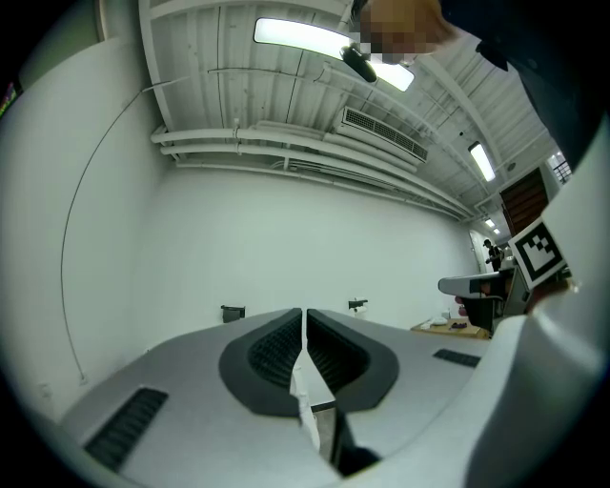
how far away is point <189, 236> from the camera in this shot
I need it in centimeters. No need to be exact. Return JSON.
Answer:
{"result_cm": 114}
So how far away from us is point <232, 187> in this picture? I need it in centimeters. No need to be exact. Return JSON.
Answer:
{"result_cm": 142}
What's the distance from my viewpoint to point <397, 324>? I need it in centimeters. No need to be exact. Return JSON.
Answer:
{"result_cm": 135}
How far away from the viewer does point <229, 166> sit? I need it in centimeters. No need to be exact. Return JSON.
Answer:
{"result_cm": 140}
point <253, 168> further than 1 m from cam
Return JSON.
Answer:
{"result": true}
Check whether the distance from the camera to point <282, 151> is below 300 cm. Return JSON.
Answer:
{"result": true}
